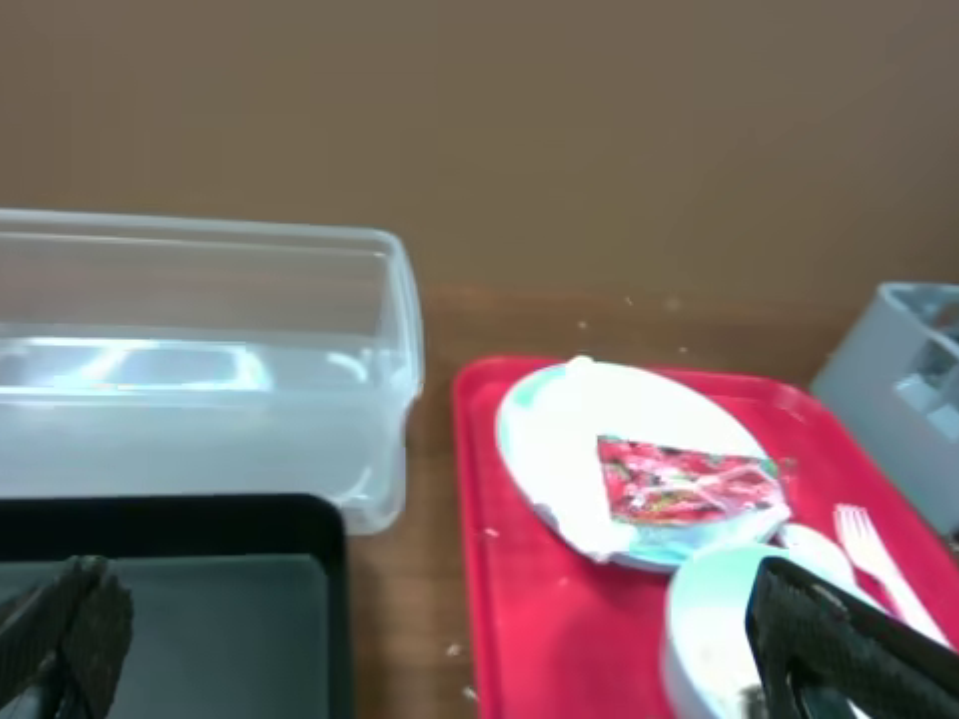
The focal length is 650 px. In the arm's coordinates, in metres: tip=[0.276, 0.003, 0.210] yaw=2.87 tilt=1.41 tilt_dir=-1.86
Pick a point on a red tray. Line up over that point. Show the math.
Red tray: pixel (568, 612)
Where the gripper would land: below the picture
Offset right in the picture ≈ 0.097 m
Offset up in the picture ≈ 0.146 m
Picture right, in the arm's axes = (cos(yaw), sin(yaw)) = (cos(2.87), sin(2.87)) = (-0.963, 0.268)
Picture up, in the arm's axes = (-sin(yaw), cos(yaw)) = (-0.268, -0.963)
Move = offset right * picture right + offset up * picture up = 0.097 * (-0.963, 0.268) + 0.146 * (-0.268, -0.963) = (-0.133, -0.115) m
New position = tip + move = (0.276, 0.003) + (-0.133, -0.115) = (0.143, -0.112) m
Length of the move = sqrt((-0.133)^2 + (-0.115)^2) = 0.176 m
Already lined up (within 0.02 m)? 0.176 >= 0.02, so no
